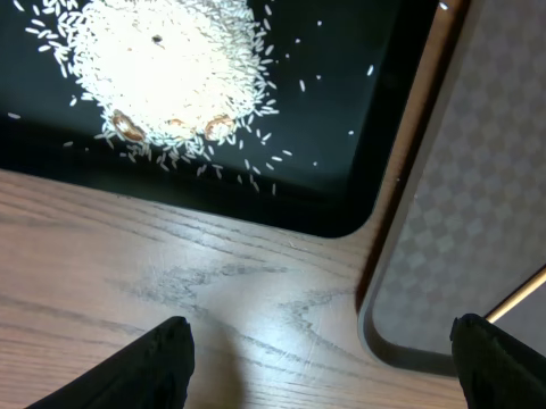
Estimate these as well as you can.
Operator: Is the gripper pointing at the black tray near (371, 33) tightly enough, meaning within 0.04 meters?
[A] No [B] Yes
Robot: A
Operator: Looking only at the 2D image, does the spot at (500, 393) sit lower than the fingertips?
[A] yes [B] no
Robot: A
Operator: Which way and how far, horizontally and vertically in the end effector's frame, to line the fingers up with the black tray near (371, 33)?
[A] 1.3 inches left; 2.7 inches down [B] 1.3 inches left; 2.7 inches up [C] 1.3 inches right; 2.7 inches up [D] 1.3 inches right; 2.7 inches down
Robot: C
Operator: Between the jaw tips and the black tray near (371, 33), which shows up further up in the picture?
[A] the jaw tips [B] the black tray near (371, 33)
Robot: B
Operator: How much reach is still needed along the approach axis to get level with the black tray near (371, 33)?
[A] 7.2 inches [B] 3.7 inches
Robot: A
